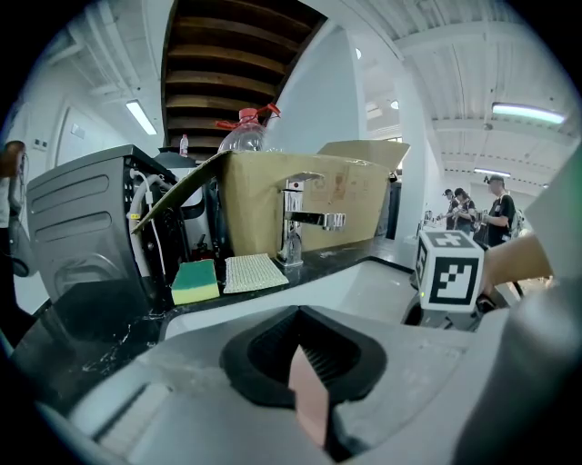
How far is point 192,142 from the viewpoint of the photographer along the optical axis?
1.306 metres

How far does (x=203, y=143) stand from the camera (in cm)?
138.2

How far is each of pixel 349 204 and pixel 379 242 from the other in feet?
0.706

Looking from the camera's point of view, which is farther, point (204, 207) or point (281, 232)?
point (204, 207)

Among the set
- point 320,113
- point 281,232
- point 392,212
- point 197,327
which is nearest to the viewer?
point 197,327

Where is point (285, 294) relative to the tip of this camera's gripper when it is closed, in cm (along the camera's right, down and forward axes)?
(-2.3, 4.9, 11.6)

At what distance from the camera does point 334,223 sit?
0.164 meters

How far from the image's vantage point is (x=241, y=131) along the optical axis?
0.349 m

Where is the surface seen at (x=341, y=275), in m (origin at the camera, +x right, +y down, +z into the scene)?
(0.106, 0.090, 0.294)

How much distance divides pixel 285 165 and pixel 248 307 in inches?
10.58

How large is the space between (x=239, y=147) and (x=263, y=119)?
160.1 cm

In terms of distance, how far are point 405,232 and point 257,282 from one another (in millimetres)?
1519

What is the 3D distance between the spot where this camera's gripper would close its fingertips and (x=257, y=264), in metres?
0.148

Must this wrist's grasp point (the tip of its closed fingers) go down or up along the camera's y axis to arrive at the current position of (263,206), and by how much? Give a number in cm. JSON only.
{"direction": "up", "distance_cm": 11.3}

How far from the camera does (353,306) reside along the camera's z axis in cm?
31.6

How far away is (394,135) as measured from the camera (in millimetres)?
2864

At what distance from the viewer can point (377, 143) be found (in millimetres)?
556

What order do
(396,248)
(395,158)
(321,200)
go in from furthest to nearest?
(395,158)
(396,248)
(321,200)

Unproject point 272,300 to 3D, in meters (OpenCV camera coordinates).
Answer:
(-0.037, 0.107, 0.213)

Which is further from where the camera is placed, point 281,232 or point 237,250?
point 237,250

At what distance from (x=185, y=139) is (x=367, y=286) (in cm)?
154.6

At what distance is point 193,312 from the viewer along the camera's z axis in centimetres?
15.0

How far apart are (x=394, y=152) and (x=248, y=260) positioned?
2.355ft

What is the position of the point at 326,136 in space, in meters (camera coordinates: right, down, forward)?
(0.227, -0.720, 0.852)

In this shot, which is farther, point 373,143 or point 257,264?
point 373,143

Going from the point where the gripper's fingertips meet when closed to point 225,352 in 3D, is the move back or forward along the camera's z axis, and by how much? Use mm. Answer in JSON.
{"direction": "back", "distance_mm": 65}

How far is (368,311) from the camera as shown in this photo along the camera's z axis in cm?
29.7
